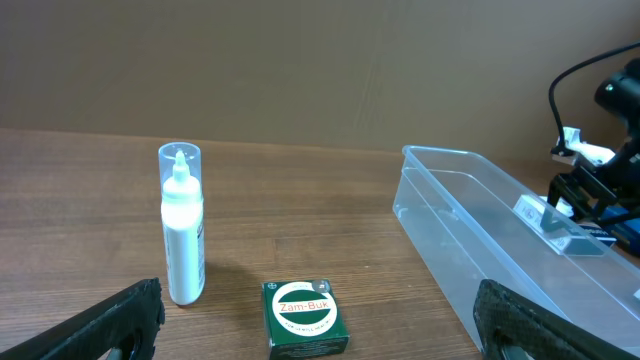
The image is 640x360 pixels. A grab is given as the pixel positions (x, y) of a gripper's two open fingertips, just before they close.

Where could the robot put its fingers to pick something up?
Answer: [[143, 194], [216, 190]]

